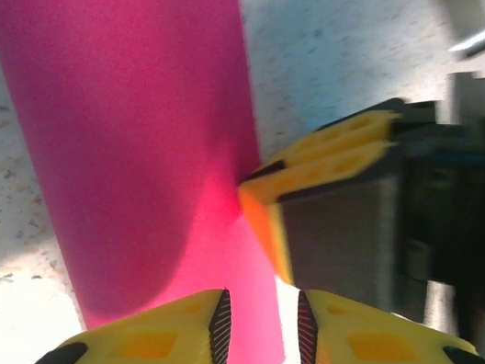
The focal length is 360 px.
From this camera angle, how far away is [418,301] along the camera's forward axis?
10.9 centimetres

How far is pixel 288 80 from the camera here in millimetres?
154

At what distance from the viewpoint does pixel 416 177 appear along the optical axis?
0.303 ft

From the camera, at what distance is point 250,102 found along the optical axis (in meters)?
0.14

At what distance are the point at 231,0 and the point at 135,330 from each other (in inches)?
4.49

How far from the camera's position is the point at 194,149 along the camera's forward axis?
131mm

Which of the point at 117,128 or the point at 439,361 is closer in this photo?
the point at 439,361

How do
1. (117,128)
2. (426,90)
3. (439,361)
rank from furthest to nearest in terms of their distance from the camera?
(426,90) → (117,128) → (439,361)

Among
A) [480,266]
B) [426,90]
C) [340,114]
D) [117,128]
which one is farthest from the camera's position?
[426,90]

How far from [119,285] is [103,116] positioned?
56 millimetres

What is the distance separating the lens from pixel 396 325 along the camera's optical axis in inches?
2.66

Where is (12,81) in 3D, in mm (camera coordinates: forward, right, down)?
(96, -61, -27)

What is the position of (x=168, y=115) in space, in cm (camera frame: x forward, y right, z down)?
(12.2, -2.5, -2.3)

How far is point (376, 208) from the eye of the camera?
0.309 ft

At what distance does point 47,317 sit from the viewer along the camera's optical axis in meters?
0.12

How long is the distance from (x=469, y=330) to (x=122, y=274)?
104mm

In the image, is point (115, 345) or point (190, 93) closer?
point (115, 345)

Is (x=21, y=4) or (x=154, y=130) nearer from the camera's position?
(x=21, y=4)

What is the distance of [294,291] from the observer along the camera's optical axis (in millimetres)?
182

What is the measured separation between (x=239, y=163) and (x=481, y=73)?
8.93 inches

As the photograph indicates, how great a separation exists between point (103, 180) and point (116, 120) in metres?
0.02

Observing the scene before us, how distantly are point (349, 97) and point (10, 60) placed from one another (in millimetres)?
143

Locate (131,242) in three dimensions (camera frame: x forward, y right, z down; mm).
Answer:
(121, -37, 20)
